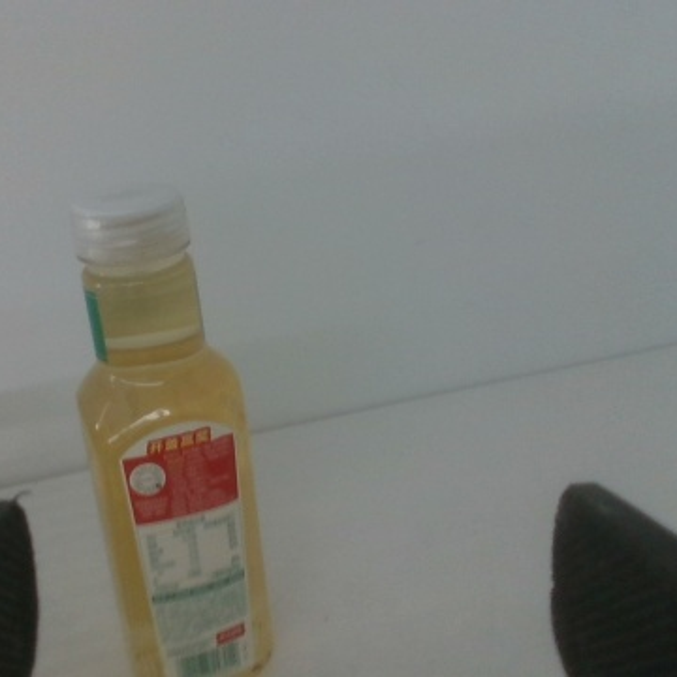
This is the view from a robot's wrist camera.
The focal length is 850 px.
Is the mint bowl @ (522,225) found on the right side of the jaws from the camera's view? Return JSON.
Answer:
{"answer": null}
